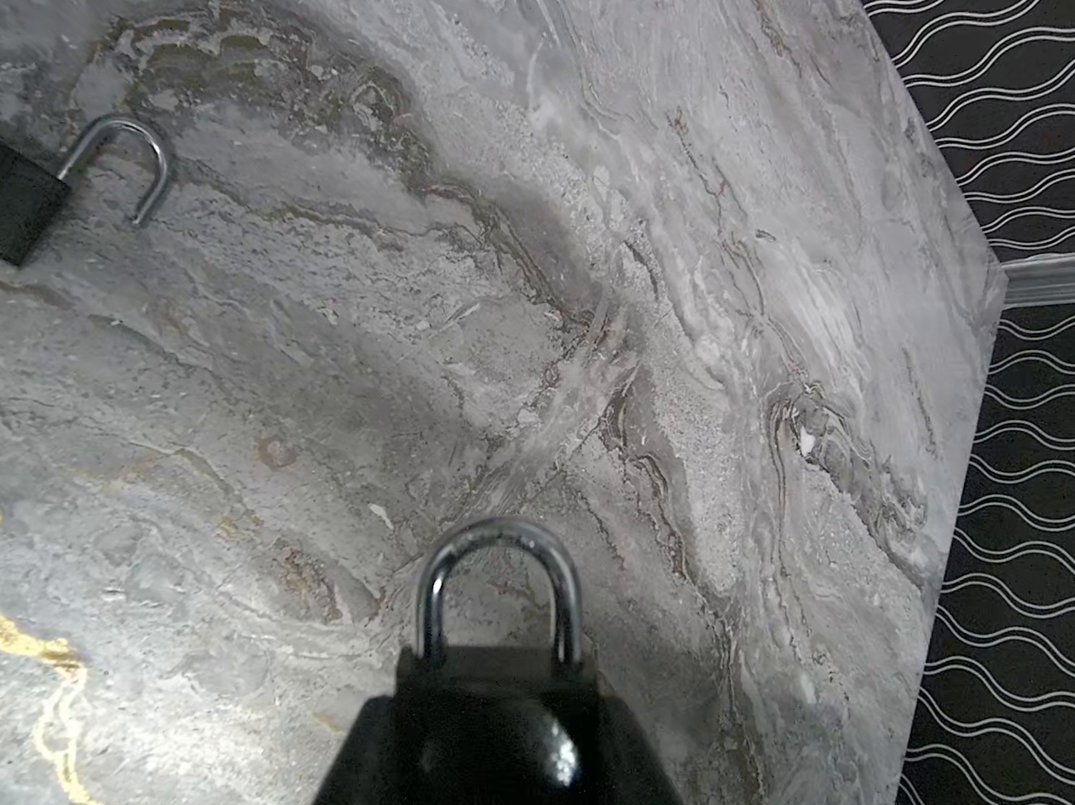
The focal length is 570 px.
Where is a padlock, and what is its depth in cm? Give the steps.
Position in the image: (494, 709)
Opposite edges: (395, 693), (598, 693)
Apparent size = 598 - 395 = 203 px
Real size: about 3.0 cm
Distance from the camera = focal length * real size / apparent size = 570 * 3.0 / 203 = 8.4 cm
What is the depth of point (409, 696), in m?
0.08
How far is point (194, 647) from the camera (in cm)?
20.7
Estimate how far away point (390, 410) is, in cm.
24.4
